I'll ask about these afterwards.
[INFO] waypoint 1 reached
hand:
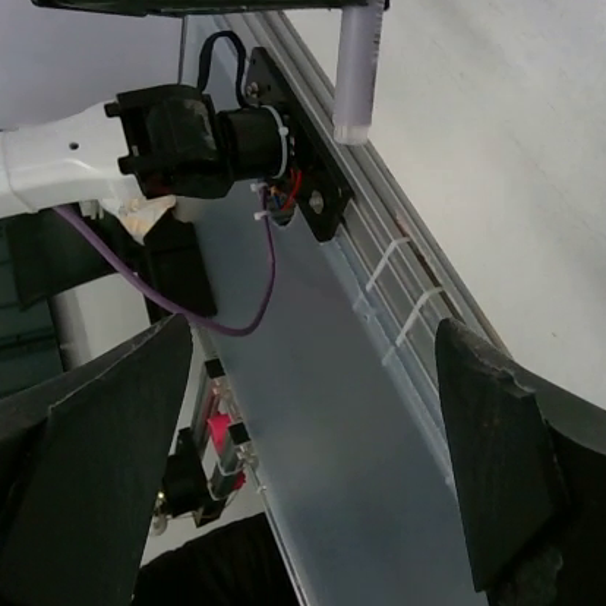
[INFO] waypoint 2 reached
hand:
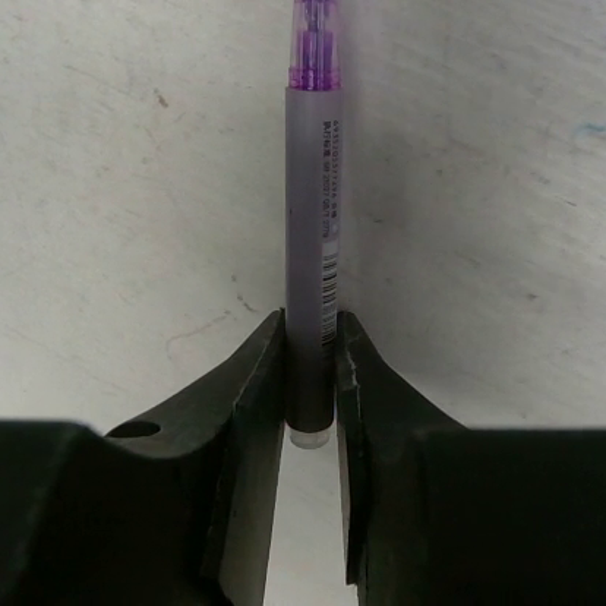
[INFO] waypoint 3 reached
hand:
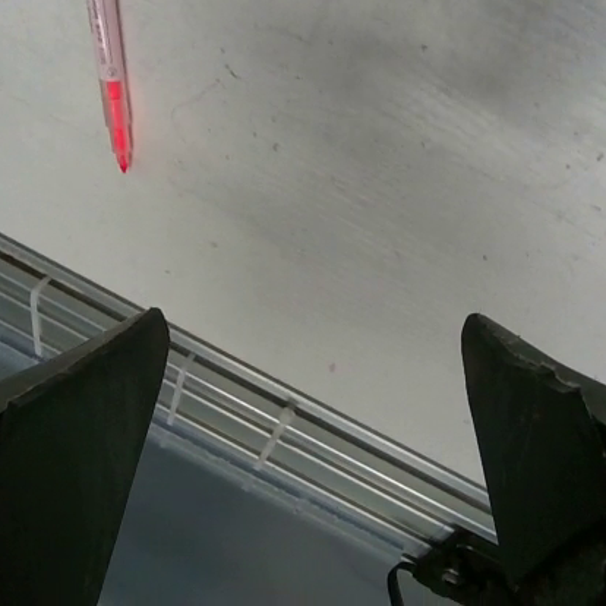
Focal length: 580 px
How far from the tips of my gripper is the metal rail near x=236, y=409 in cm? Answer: 22.5 centimetres, roughly.
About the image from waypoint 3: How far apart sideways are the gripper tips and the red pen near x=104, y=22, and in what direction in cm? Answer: 8.3 centimetres to the left or so.
